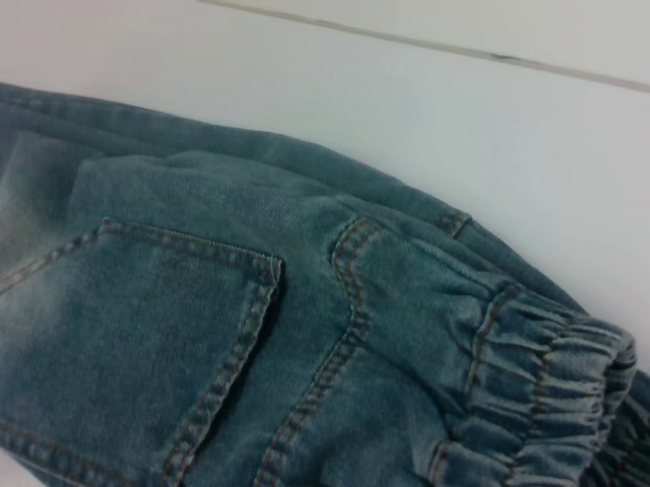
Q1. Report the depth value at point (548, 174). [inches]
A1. Measured from the camera, point (548, 174) is 11.2 inches away.

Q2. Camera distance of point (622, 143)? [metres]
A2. The depth of point (622, 143) is 0.283 metres.

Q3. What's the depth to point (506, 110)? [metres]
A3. The depth of point (506, 110) is 0.307 metres.

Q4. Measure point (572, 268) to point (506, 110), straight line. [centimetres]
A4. Measured point to point, point (572, 268) and point (506, 110) are 9.1 centimetres apart.

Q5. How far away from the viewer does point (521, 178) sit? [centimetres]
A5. The camera sees point (521, 178) at a depth of 28.7 centimetres.

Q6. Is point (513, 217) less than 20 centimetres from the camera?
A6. No.

